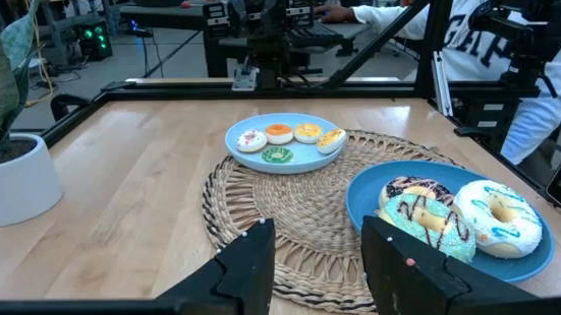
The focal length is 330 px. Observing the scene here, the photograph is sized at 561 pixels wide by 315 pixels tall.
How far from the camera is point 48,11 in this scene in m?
3.493

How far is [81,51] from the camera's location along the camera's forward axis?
154.81 inches

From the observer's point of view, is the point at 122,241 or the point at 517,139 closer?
the point at 122,241

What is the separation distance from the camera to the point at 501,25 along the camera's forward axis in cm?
70.2

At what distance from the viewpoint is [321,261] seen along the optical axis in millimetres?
320

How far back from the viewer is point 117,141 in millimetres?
566

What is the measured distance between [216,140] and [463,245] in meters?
0.411

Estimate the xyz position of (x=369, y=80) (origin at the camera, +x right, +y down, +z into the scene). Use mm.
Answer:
(227, -197, 848)

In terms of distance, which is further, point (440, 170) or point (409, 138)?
point (409, 138)

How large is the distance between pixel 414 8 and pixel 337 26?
44.0cm

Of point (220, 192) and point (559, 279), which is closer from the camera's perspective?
point (559, 279)

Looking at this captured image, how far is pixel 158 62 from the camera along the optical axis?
3653 millimetres

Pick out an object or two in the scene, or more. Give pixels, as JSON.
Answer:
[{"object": "white shirt", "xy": [486, 37]}]

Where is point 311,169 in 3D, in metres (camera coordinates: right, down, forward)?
(0.042, 0.016, 0.457)

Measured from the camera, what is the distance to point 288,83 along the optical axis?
78.2cm

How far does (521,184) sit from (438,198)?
19.3 centimetres

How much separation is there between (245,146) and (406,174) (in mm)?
231

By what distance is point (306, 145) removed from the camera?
20.65 inches
